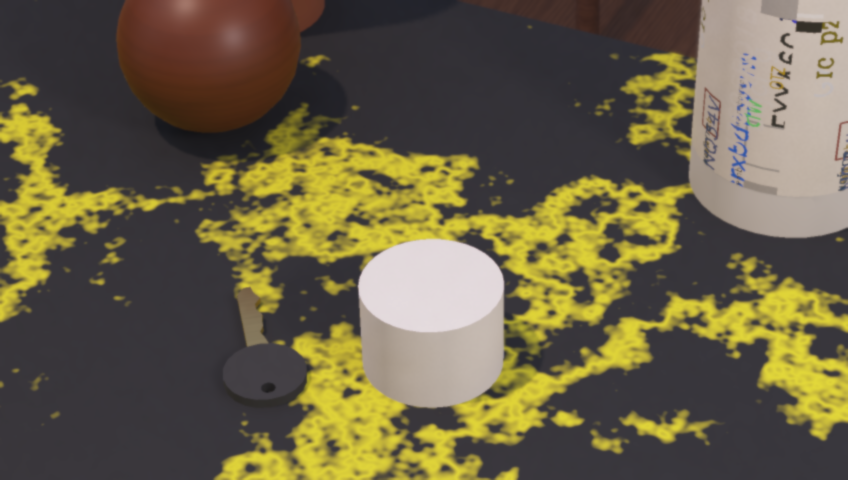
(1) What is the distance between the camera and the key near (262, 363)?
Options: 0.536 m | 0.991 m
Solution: 0.536 m
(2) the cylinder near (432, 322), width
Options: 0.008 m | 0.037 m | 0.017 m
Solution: 0.037 m
